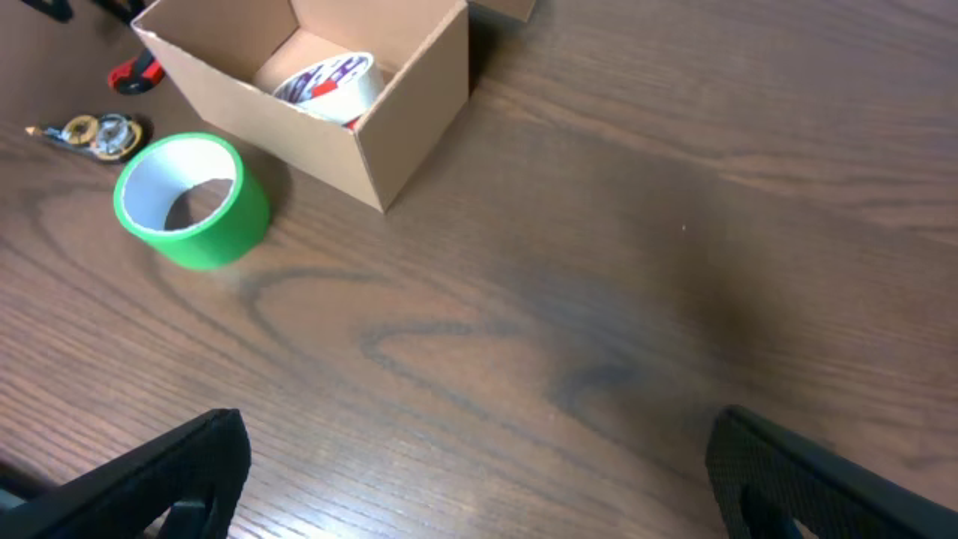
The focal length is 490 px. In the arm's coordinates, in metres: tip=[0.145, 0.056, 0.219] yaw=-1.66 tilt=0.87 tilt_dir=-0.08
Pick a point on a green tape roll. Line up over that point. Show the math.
Green tape roll: pixel (187, 159)
Going straight down, the gripper lands at: (479, 479)
Gap right in the image: about -0.221 m
Gap up in the image: about 0.220 m
Image right, in the arm's axes = (cos(yaw), sin(yaw)) = (cos(-1.66), sin(-1.66)) = (-0.089, -0.996)
Image up, in the arm's axes = (-sin(yaw), cos(yaw)) = (0.996, -0.089)
Move = gap right * image right + gap up * image up = -0.221 * (-0.089, -0.996) + 0.220 * (0.996, -0.089) = (0.239, 0.201) m
Goal = tip + move = (0.145, 0.056) + (0.239, 0.201) = (0.384, 0.257) m
Distance to move = sqrt(0.239^2 + 0.201^2) = 0.312 m
Lined up before moving (within 0.02 m)? 0.312 >= 0.02, so no
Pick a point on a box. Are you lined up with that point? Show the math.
Box: pixel (231, 45)
Going straight down, the gripper lands at: (479, 479)
Gap right in the image: about -0.206 m
Gap up in the image: about 0.327 m
Image right, in the arm's axes = (cos(yaw), sin(yaw)) = (cos(-1.66), sin(-1.66)) = (-0.089, -0.996)
Image up, in the arm's axes = (-sin(yaw), cos(yaw)) = (0.996, -0.089)
Move = gap right * image right + gap up * image up = -0.206 * (-0.089, -0.996) + 0.327 * (0.996, -0.089) = (0.344, 0.176) m
Goal = tip + move = (0.145, 0.056) + (0.344, 0.176) = (0.489, 0.232) m
Distance to move = sqrt(0.344^2 + 0.176^2) = 0.386 m
Lined up (within 0.02 m)? 0.386 >= 0.02, so no
